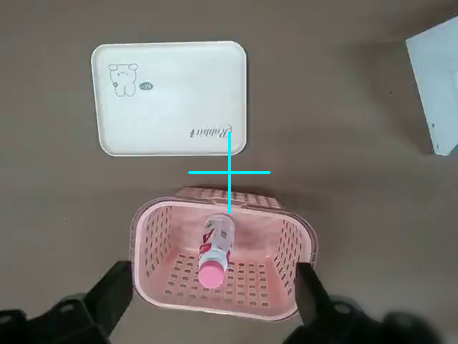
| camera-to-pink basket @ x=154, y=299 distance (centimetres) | 47.8 |
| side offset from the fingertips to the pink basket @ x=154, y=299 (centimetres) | 12.7 left |
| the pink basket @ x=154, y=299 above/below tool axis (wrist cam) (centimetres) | 20.3 down |
